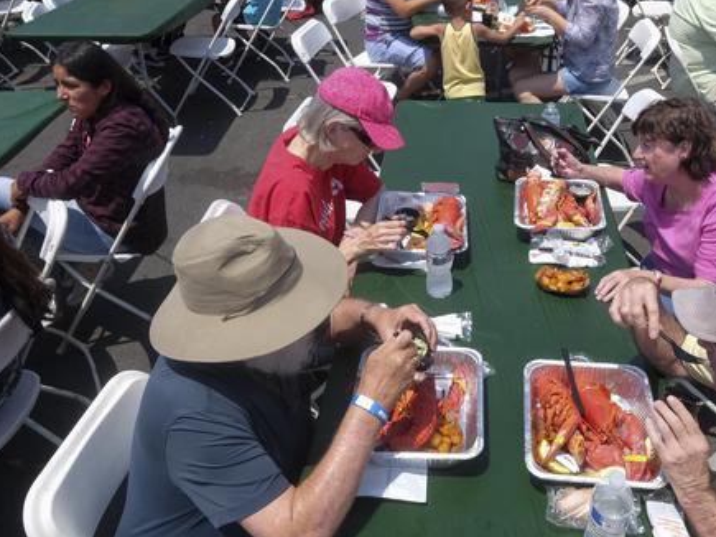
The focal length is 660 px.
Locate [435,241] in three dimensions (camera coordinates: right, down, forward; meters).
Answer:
(0.33, -0.12, 2.73)

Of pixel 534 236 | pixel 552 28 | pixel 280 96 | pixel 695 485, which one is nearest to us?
pixel 695 485

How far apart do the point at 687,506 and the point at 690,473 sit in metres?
0.09

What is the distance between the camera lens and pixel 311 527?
74.1 inches

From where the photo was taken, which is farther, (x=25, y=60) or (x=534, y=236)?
(x=25, y=60)

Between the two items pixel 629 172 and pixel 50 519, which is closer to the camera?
pixel 50 519

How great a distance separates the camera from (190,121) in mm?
7295

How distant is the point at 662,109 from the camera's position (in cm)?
270

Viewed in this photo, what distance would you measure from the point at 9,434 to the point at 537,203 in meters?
2.59

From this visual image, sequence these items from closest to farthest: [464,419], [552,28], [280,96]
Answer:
1. [464,419]
2. [552,28]
3. [280,96]

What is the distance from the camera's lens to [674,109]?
8.72ft

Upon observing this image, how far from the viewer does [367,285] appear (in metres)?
2.90

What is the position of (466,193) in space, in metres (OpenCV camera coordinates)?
(0.59, -0.40, 3.46)

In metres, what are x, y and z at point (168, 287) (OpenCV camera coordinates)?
(-1.27, 0.11, 4.95)

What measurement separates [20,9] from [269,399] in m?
7.98

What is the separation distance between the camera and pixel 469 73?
17.3 ft

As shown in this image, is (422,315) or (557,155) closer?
(422,315)

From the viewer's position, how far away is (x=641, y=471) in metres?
1.96

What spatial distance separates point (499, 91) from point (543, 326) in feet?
14.0

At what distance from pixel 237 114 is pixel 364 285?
494 cm

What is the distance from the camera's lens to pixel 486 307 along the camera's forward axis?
106 inches

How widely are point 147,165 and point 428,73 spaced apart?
282 cm

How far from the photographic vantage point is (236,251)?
6.50 feet
